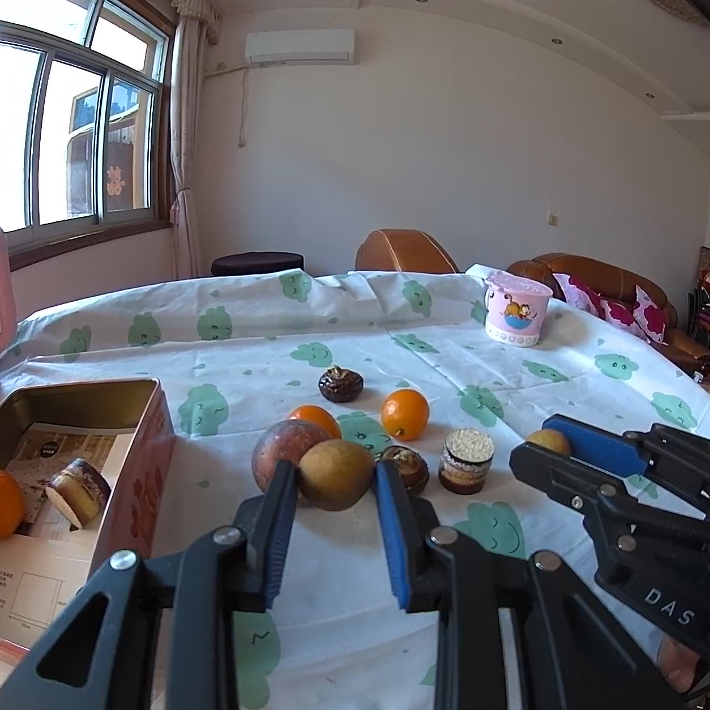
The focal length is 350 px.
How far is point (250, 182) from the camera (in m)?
2.169
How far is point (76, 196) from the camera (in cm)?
116.1
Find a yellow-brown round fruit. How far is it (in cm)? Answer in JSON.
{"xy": [337, 469], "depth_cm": 11.3}
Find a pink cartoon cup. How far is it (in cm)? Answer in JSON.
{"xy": [516, 300], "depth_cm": 40.9}
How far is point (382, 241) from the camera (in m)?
1.511
